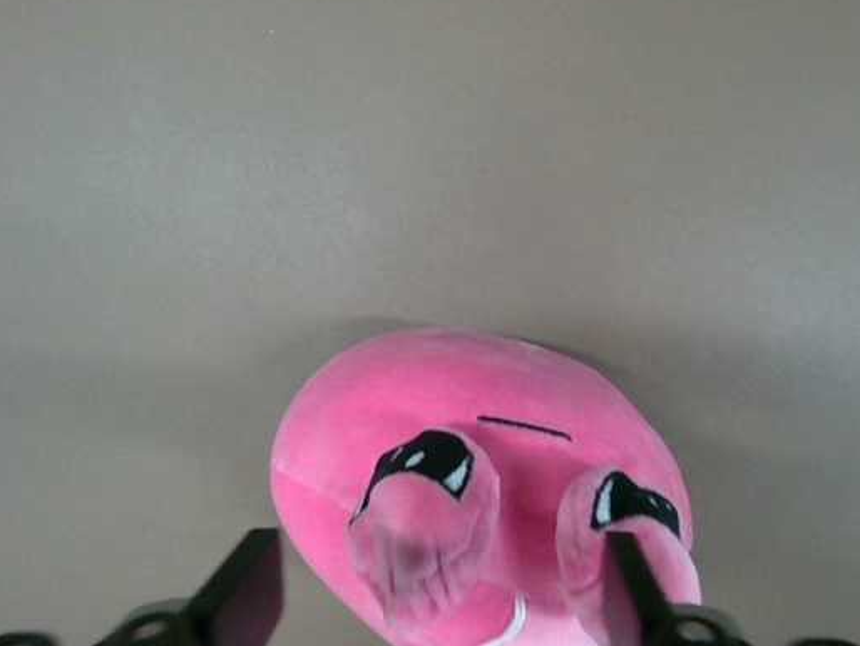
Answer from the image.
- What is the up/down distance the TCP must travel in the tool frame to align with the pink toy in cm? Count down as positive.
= -2.0
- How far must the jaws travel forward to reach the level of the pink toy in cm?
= 2.7
